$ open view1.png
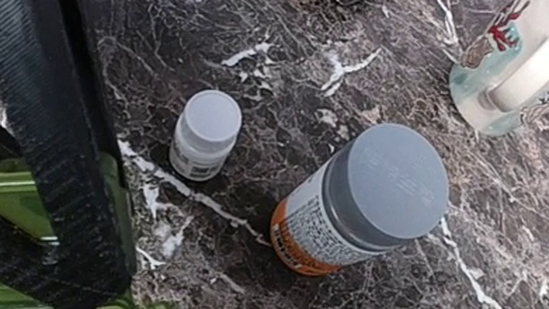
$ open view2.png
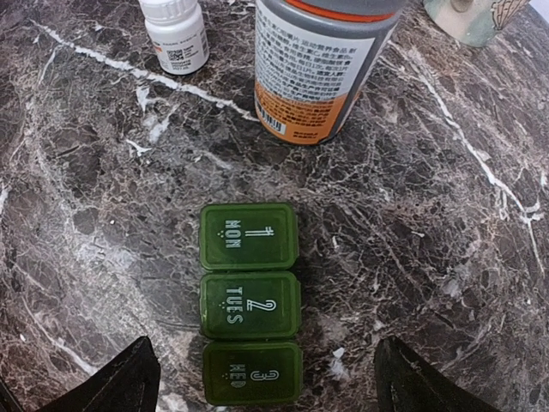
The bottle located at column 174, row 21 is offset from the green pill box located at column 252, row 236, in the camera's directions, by 4 centimetres left, 11 centimetres up and 0 centimetres forward.
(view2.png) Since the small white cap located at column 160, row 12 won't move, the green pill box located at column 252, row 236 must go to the left in the image to meet it.
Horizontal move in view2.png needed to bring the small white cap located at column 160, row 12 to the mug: right.
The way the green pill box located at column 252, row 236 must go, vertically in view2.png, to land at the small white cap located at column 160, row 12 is up.
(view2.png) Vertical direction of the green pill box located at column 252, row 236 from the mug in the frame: down
